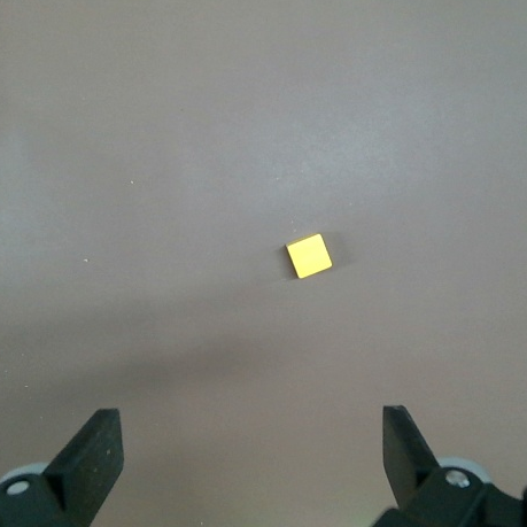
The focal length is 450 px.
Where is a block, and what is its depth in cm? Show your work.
Location: (309, 256)
Opposite edges: (289, 263), (327, 249)
Apparent size = √((327 - 289)² + (263 - 249)²) = 40 px
Real size ≈ 6.0 cm
Distance from the camera = focal length · real size / apparent size = 450 · 6.0 / 40 = 67.5 cm
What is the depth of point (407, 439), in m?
0.124
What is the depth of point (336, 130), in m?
0.662
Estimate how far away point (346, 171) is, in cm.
66.7
